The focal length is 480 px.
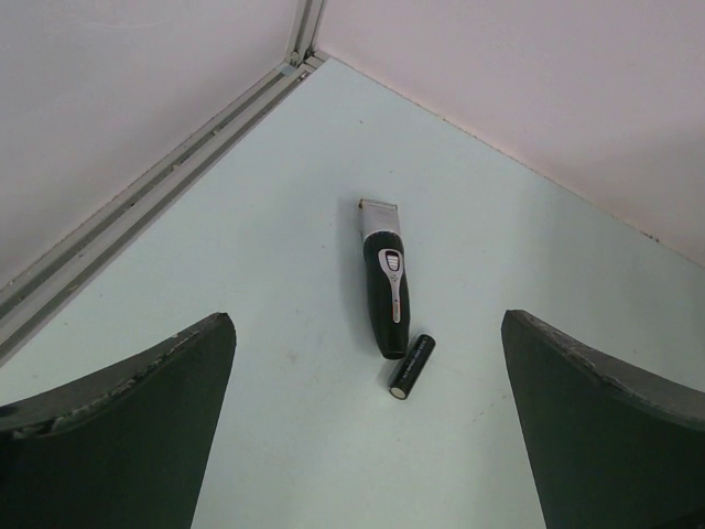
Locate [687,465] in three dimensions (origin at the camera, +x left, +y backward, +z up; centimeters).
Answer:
(-4.5, -6.1, -2.7)

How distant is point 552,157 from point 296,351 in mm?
518

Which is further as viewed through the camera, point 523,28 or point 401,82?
point 401,82

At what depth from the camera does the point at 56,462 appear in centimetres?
6.8

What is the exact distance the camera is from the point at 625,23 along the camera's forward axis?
1.847ft

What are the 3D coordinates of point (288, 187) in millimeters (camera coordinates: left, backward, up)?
(69, -518, 83)

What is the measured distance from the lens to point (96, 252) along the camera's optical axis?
424mm

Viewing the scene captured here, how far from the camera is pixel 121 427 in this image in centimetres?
8.5

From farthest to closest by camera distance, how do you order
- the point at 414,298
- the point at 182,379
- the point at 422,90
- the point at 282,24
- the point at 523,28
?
the point at 422,90 → the point at 282,24 → the point at 523,28 → the point at 414,298 → the point at 182,379

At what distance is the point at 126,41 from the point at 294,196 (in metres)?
0.205

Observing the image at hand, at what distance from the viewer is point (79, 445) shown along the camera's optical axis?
73mm

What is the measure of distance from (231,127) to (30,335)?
322 millimetres

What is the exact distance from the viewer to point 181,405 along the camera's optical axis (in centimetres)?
11.1

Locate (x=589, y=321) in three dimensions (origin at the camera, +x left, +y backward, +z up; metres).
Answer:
(-0.282, -0.549, -0.067)

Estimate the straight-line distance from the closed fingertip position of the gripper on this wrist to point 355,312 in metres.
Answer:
0.302

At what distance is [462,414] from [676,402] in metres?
0.368

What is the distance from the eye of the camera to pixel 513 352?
0.135 m

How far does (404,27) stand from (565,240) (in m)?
0.373

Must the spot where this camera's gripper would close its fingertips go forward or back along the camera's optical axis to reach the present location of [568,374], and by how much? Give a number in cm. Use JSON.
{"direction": "back", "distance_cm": 5.2}

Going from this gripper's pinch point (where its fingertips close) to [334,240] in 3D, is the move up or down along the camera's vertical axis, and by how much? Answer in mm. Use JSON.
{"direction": "up", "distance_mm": 44}

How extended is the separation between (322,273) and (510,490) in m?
0.254

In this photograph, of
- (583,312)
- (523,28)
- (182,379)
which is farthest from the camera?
(523,28)

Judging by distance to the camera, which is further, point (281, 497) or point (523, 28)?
point (523, 28)

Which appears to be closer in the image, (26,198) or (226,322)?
(226,322)

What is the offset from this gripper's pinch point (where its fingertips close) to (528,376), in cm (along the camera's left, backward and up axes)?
(-4.2, 2.5, -1.1)

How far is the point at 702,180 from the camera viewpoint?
2.118 feet

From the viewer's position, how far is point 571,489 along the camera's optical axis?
3.86 inches
